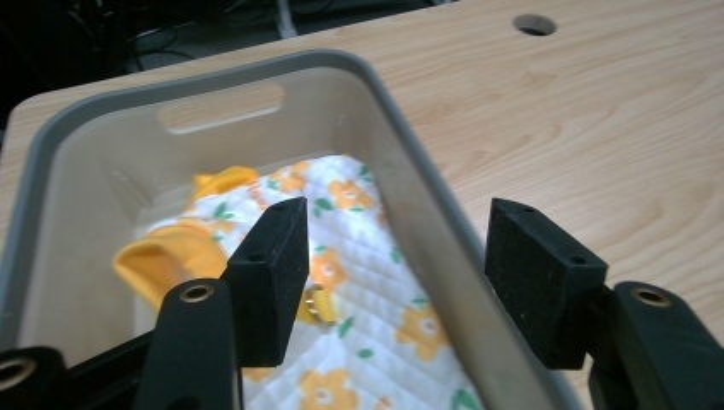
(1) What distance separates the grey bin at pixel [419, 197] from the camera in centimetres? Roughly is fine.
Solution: 20 cm
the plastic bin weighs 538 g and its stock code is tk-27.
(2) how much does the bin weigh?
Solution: 538 g
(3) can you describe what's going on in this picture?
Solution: a robot gripper with two black fingers is positioned over the side of a plastic bin on a light wood table. inside the bin is a white quilted fabric item with orange flowers, green leaves and yellow trim. the far edge of the table looks dark, with some cables visible behind it.
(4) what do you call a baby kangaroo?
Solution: a joey
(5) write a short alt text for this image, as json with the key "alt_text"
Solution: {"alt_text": "black gripper fingers over a plastic bin holding a floral quilted cloth on a wooden table"}
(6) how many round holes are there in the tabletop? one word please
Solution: one
